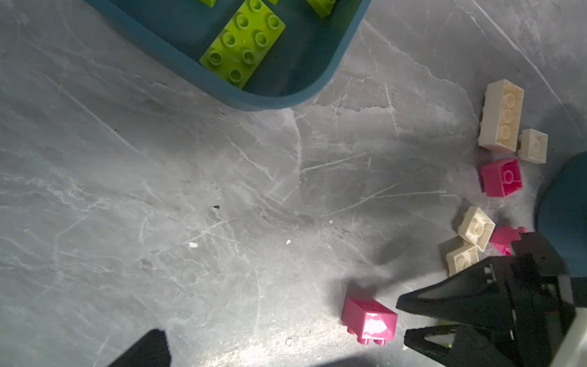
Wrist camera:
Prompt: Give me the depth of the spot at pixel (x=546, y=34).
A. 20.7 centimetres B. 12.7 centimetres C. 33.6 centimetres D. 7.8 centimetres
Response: C

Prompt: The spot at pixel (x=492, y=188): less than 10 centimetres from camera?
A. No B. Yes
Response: A

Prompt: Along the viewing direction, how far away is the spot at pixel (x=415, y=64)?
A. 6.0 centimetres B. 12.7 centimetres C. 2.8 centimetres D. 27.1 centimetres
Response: D

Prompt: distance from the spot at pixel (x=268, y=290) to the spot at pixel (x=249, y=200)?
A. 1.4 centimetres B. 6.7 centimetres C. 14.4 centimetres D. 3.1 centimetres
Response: B

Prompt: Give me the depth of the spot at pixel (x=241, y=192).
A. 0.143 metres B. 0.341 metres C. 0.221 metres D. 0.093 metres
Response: C

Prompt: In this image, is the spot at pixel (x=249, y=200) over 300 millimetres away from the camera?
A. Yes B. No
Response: B

